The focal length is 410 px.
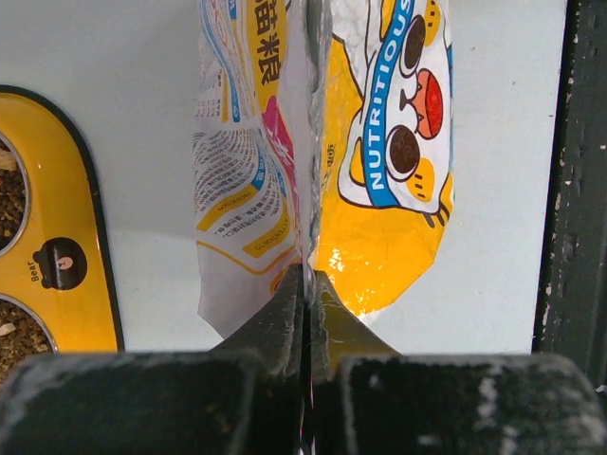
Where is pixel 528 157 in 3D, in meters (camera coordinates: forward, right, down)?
(0.344, 0.194, -0.060)

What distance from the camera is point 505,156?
0.347 meters

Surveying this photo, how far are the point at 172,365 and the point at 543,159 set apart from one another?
15.09 inches

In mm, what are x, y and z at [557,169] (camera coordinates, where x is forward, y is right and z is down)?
(341, 217, -50)

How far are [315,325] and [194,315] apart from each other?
352 mm

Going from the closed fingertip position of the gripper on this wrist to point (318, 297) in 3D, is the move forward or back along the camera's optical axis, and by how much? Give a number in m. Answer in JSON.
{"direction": "back", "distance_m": 0.037}

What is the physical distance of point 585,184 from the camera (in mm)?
337

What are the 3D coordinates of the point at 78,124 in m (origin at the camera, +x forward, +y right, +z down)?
(0.418, -0.229, -0.104)

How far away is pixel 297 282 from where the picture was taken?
0.126 meters

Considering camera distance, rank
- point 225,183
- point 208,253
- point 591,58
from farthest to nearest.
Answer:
point 591,58 > point 225,183 > point 208,253

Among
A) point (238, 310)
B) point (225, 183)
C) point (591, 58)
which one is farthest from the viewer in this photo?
point (591, 58)

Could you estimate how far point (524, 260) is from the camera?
35.5 cm

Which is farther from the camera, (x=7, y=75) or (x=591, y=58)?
(x=7, y=75)

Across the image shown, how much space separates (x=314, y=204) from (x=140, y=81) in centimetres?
35.4

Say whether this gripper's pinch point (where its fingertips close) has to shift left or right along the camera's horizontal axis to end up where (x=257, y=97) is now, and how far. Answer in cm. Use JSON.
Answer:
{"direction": "left", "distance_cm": 2.0}

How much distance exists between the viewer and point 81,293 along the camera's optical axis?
1.347ft

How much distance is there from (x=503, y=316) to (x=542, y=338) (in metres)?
0.040

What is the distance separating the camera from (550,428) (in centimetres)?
3.0

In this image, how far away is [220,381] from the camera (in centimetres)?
3.3

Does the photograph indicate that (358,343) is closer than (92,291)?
Yes

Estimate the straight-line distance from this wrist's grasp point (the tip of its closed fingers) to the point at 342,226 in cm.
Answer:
3.1

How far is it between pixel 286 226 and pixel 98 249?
12.42 inches

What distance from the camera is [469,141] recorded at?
35.1 centimetres

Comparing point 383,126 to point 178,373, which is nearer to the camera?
point 178,373

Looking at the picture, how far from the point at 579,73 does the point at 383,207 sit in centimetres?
26.7

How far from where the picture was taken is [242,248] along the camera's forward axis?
0.601 ft

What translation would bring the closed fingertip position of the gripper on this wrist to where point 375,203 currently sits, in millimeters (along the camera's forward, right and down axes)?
(31, 30, -29)
